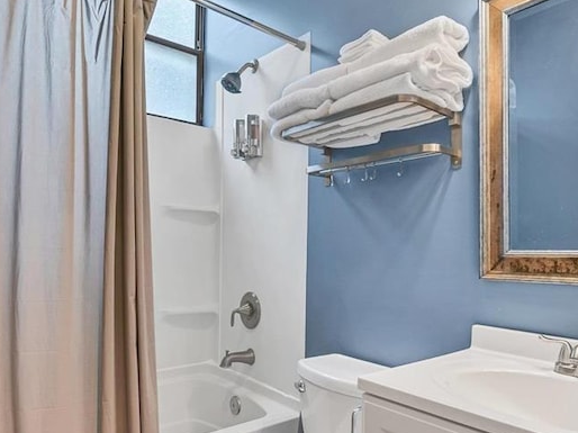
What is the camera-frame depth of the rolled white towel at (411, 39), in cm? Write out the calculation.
Opposite edges: (341, 52), (468, 33)
Physical size across the line of sight ≈ 35.9 cm
Size in pixels = √((468 - 341)² + (52 - 33)²) = 128 px
Focal length ≈ 470 px
Depth = focal length · physical size / size in pixels = 470 · 35.9 / 128 = 131.8 cm
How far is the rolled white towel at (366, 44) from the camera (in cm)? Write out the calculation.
Opposite edges: (337, 61), (383, 34)
Physical size across the line of sight ≈ 16.9 cm
Size in pixels = √((383 - 337)² + (61 - 34)²) = 53 px
Depth = focal length · physical size / size in pixels = 470 · 16.9 / 53 = 149.9 cm
